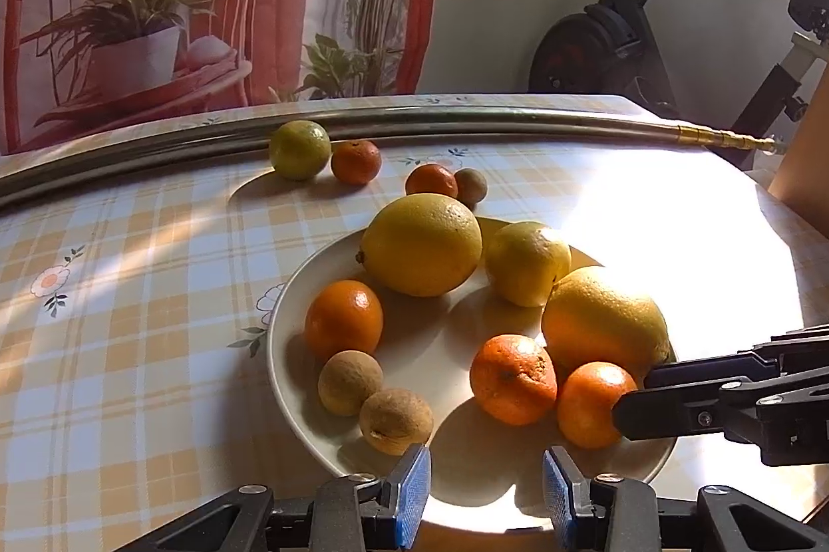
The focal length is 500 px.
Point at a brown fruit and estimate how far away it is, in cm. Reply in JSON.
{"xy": [394, 417], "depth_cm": 18.4}
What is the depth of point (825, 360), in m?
0.178
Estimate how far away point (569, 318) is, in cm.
22.3
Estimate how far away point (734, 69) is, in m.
1.080
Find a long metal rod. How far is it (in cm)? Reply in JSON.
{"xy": [410, 120], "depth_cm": 41.1}
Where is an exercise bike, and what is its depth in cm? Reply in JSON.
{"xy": [605, 48], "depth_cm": 114.5}
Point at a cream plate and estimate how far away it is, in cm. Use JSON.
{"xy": [487, 463], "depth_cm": 20.4}
